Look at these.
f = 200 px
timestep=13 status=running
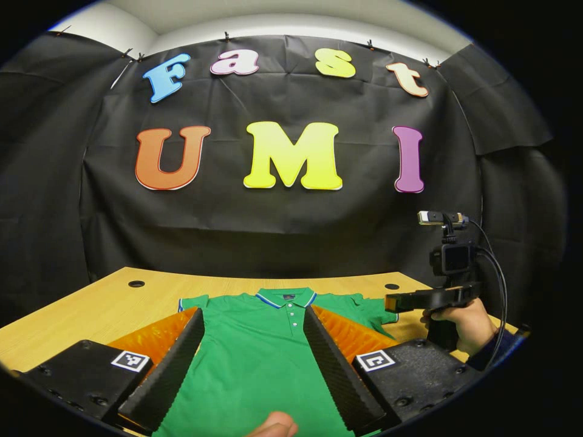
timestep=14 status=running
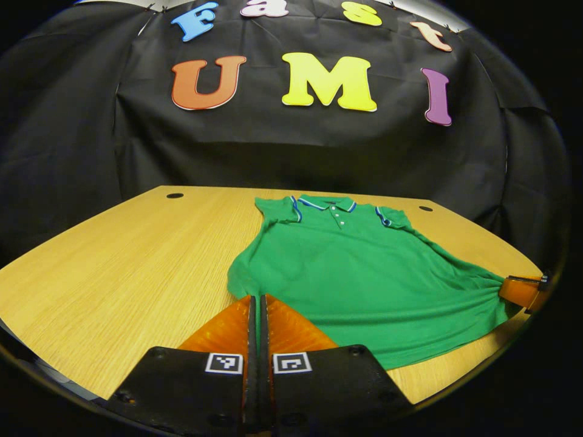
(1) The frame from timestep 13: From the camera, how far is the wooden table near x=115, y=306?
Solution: about 11.4 inches
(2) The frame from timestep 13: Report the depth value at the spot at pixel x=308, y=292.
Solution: about 20.4 inches
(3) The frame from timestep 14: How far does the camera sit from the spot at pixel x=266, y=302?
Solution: about 5.1 inches
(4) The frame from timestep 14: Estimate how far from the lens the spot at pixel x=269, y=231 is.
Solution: about 14.1 inches
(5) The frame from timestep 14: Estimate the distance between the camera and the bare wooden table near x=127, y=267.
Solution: about 8.0 inches
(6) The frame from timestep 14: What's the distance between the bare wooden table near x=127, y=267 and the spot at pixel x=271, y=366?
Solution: about 10.8 inches
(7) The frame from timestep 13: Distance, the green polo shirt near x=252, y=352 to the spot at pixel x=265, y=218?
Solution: about 18.3 inches
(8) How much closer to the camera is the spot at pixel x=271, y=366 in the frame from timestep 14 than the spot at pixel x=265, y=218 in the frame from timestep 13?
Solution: 22.9 inches
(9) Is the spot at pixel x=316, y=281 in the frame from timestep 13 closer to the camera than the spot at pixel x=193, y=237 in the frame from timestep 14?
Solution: no
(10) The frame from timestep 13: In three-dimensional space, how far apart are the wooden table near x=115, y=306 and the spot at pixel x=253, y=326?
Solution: about 14.4 inches
